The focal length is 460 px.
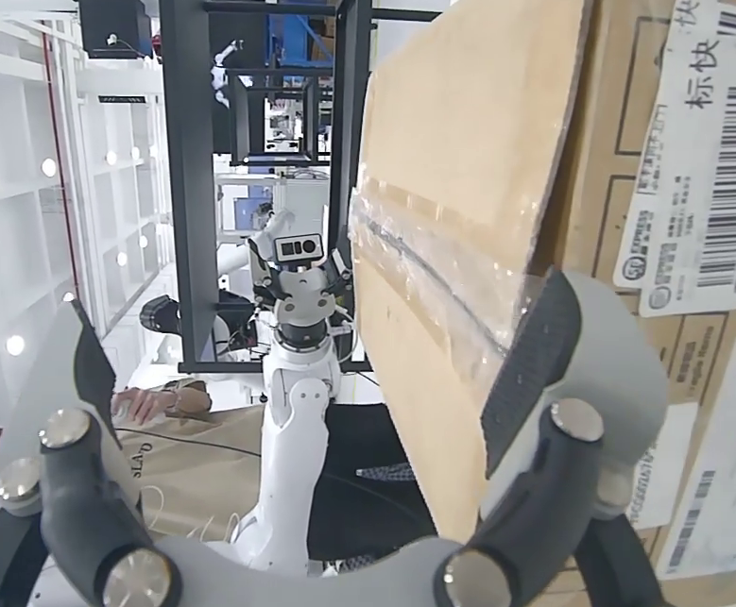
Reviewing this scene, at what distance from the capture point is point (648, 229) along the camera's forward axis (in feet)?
0.417

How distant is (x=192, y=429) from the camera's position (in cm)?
103.8

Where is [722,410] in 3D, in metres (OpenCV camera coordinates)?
(0.114, 0.035, 0.156)

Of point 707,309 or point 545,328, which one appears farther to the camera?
point 707,309

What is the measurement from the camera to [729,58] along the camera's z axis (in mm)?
111

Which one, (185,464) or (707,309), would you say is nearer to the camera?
(707,309)

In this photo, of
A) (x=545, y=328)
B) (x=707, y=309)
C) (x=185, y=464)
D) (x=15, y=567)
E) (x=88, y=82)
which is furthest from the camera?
(x=88, y=82)

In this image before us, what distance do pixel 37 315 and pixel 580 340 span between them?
5.740m

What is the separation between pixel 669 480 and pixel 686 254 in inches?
3.14

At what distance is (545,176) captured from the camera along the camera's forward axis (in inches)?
4.92

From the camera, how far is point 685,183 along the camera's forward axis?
0.405 ft

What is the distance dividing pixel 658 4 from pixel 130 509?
0.152m

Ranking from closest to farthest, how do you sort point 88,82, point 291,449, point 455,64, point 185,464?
point 455,64 → point 291,449 → point 185,464 → point 88,82

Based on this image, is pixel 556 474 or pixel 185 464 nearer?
pixel 556 474

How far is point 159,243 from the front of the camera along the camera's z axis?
19.417 ft

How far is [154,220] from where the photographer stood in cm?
576.6

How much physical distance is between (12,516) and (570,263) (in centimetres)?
13.3

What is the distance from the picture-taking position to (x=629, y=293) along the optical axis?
5.27 inches

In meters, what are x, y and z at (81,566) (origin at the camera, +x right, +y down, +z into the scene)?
(-0.039, 0.036, 0.061)

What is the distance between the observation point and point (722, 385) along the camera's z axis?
0.498 ft

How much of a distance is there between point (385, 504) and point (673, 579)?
864mm

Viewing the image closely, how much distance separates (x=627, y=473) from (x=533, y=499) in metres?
0.023

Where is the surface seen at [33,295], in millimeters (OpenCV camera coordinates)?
(-3551, -29, 4522)
